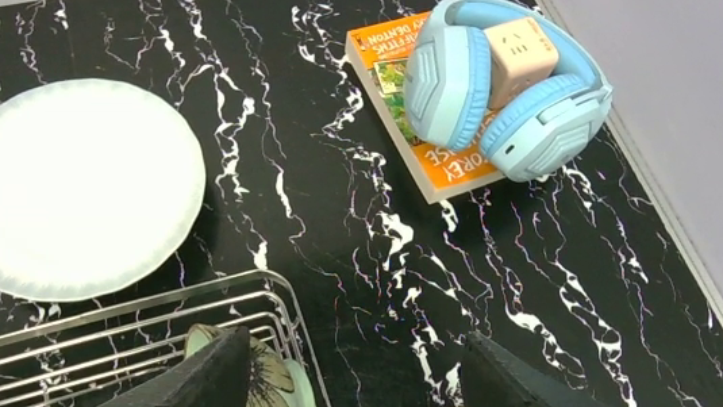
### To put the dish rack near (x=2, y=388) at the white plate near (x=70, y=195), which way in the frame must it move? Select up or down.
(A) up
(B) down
A

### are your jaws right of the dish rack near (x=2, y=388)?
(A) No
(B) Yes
B

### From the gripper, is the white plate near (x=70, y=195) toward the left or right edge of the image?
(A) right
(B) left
B

